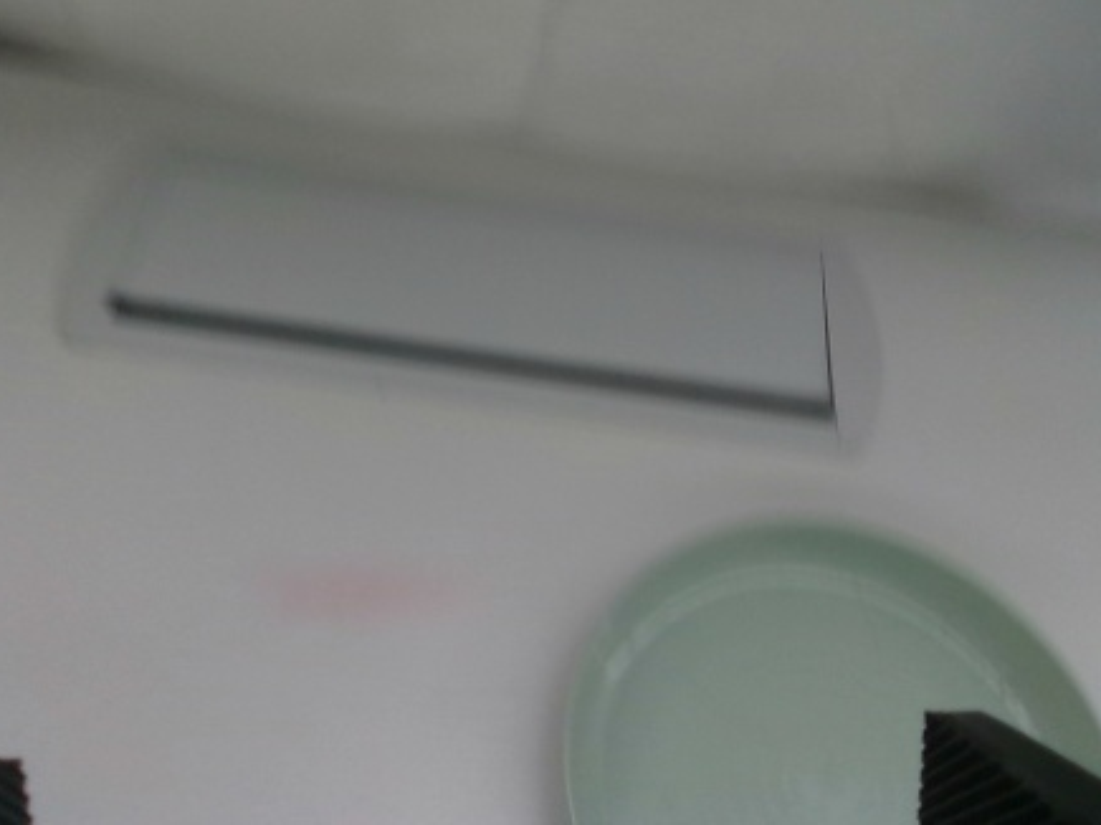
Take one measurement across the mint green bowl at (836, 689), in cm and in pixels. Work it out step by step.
Physical span ≈ 17.2 cm
Opposite edges: (573, 674), (1069, 674)
Apparent span = 1069 − 573 = 496 px
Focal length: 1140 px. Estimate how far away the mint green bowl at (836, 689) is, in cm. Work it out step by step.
Distance = focal length × physical span ÷ apparent span = 1140 × 17.2 ÷ 496 = 39.5 cm
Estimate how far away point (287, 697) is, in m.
0.37
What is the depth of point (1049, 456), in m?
0.47
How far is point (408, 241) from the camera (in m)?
0.50
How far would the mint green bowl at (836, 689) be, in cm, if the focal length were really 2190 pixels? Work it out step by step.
Distance = focal length × physical span ÷ apparent span = 2190 × 17.2 ÷ 496 = 75.9 cm
